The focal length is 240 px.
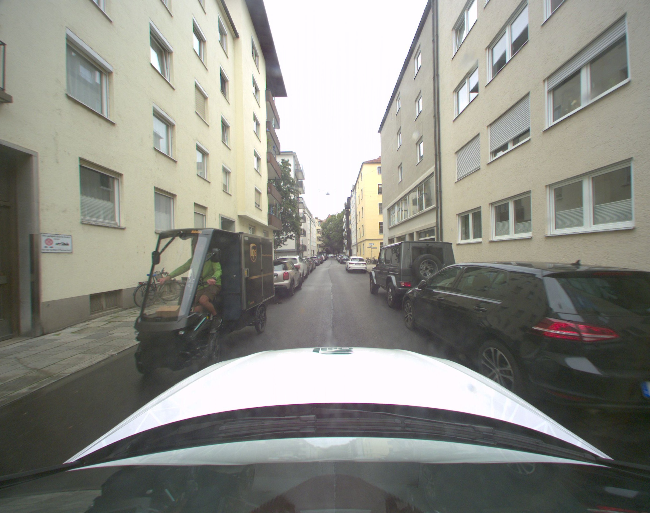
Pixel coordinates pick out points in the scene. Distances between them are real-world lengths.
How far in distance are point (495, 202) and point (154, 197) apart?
463 inches

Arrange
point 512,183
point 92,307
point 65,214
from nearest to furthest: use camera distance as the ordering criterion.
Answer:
1. point 65,214
2. point 92,307
3. point 512,183

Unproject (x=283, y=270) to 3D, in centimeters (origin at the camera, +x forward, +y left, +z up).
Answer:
(949, 181, -60)

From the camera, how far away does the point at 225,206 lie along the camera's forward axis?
13.8 meters

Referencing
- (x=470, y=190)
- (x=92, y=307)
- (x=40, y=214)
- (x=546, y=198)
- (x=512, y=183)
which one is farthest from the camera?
(x=470, y=190)

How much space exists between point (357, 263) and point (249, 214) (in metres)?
10.2

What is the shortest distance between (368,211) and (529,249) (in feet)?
112

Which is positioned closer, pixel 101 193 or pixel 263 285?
pixel 263 285

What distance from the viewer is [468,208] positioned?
9998mm

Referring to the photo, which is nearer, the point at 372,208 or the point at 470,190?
the point at 470,190

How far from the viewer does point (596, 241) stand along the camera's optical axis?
5.24 meters

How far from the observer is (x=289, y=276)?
373 inches

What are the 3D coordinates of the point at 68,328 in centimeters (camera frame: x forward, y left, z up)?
(536, 576, -160)

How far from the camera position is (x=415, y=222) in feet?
53.5

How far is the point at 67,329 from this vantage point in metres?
5.26

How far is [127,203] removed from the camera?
7052 millimetres

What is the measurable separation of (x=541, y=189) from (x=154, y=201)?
38.6 ft

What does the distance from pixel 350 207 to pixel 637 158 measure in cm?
6225

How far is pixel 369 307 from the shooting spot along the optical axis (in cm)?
735

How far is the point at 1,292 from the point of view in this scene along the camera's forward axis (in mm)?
4698

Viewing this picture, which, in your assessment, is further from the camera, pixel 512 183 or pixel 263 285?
pixel 512 183

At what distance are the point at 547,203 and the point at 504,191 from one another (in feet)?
5.32

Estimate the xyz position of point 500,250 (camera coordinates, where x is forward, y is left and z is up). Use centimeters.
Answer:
(820, -576, 17)
